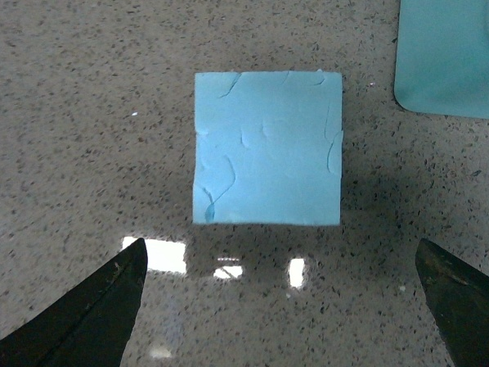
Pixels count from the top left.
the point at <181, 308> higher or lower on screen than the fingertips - lower
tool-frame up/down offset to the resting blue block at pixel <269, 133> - 2 centimeters up
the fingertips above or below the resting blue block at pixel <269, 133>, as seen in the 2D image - below
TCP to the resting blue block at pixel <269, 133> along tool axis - 4 centimeters
